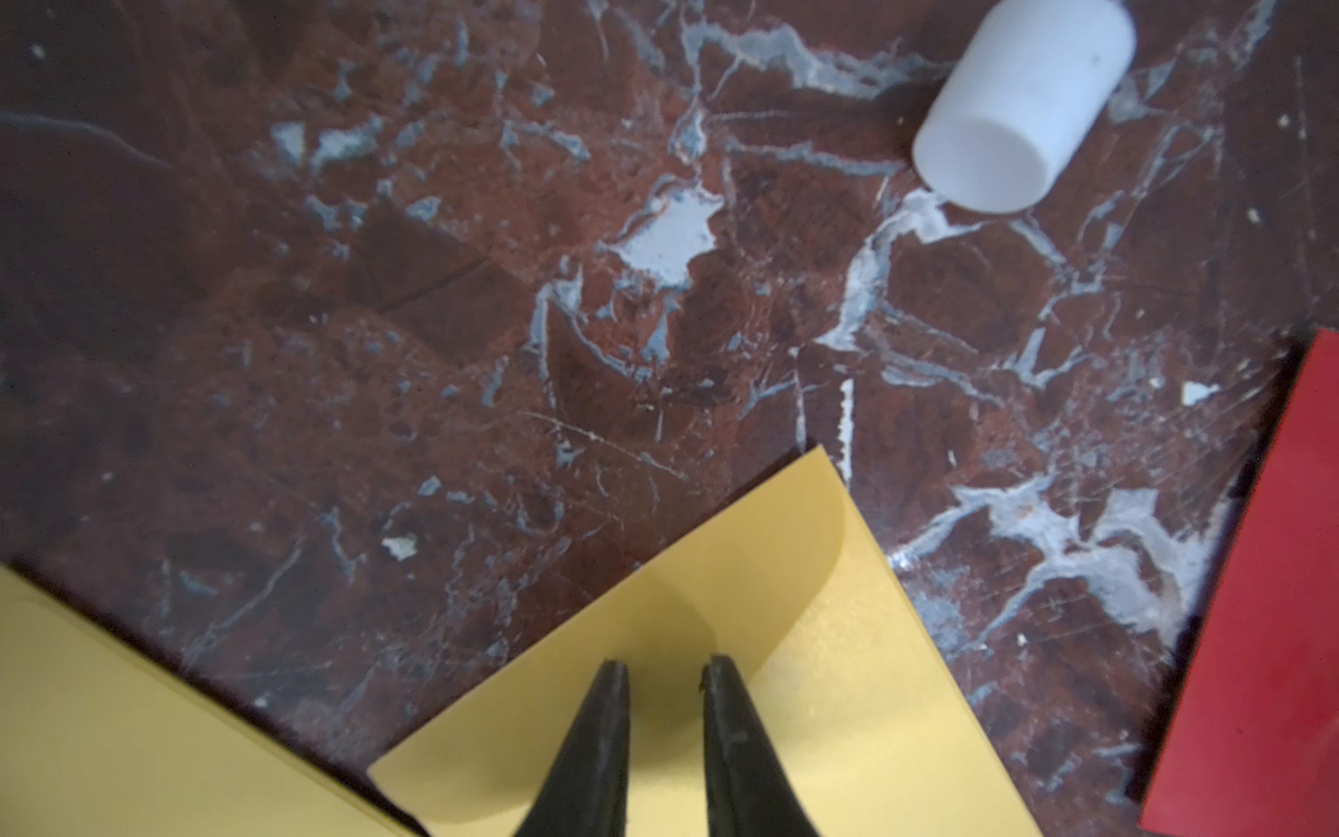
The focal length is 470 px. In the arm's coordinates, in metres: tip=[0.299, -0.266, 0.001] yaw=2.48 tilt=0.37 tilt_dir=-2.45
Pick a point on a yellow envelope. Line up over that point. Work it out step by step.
Yellow envelope: pixel (761, 653)
Where the gripper would land: (665, 674)
Error right in the picture: about 0.020 m
Error up in the picture: about 0.003 m
Picture right, in the arm's axes = (cos(yaw), sin(yaw)) = (cos(2.48), sin(2.48)) = (-0.789, 0.614)
Picture up, in the arm's axes = (-sin(yaw), cos(yaw)) = (-0.614, -0.789)
Move = error right * picture right + error up * picture up = 0.020 * (-0.789, 0.614) + 0.003 * (-0.614, -0.789) = (-0.018, 0.010) m
Goal = tip + move = (0.299, -0.266) + (-0.018, 0.010) = (0.281, -0.256) m
Distance to move = sqrt((-0.018)^2 + 0.010^2) = 0.021 m
Lined up before the move (within 0.02 m)? 0.021 >= 0.02, so no
